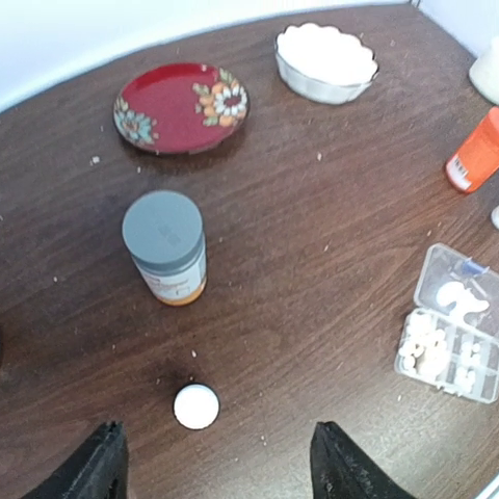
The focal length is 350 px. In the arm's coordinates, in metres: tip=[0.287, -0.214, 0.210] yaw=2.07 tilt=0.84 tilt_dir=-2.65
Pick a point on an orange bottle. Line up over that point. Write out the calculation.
Orange bottle: at (496, 137)
Going straight down, the gripper lands at: (219, 418)
Offset right in the image ≈ 0.295 m
Offset up in the image ≈ 0.241 m
Image right, in the arm's axes = (cos(yaw), sin(yaw)) = (cos(2.07), sin(2.07)) = (-0.479, 0.878)
Image up, in the arm's axes = (-sin(yaw), cos(yaw)) = (-0.878, -0.479)
Move = offset right × image right + offset up × image up = 0.295 × (-0.479, 0.878) + 0.241 × (-0.878, -0.479) = (-0.353, 0.144) m
Target = tip + move = (0.287, -0.214) + (-0.353, 0.144) = (-0.066, -0.070) m
Distance to move = √((-0.353)² + 0.144²) = 0.381 m
Already lined up (within 0.02 m)? 0.381 ≥ 0.02, so no
